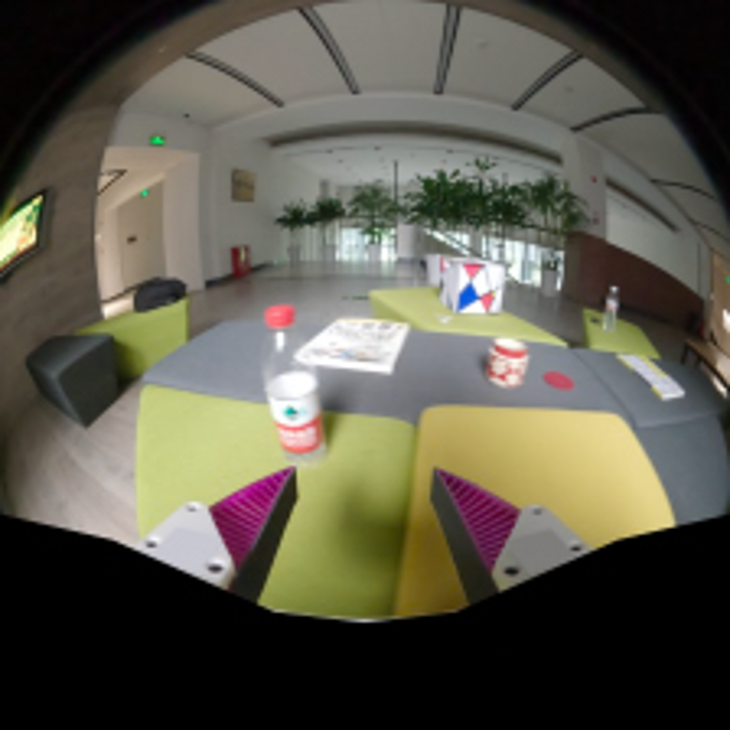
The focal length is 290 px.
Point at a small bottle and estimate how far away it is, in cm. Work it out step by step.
Position in the image: (291, 389)
Edge pixels: (265, 390), (313, 379)
Span in pixels = √((313 - 265)² + (390 - 379)²) = 49 px
True span ≈ 6.1 cm
Depth = focal length × true span / span in pixels = 290 × 6.1 / 49 = 36.1 cm
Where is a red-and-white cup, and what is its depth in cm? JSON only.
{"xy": [506, 360], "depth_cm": 56.0}
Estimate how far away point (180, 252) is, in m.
3.874
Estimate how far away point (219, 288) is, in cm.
407.9
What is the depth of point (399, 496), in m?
0.344
